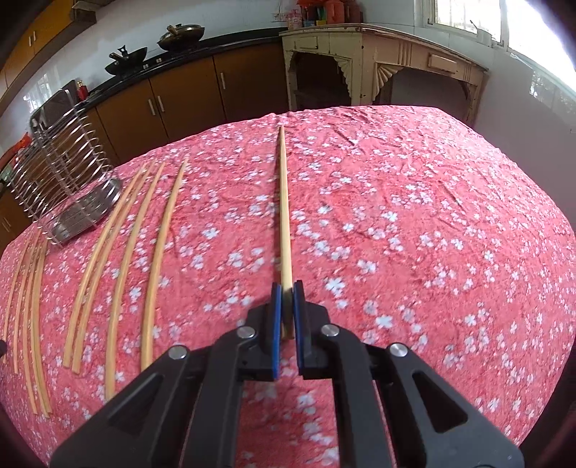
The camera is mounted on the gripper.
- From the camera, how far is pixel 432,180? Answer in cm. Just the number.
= 18.9
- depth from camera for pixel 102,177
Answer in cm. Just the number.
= 16.9
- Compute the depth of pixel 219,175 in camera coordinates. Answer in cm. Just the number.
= 21.2
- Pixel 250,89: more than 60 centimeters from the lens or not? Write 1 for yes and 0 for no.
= 1
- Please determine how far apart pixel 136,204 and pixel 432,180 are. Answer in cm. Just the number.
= 31.4
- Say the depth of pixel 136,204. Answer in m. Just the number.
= 0.197
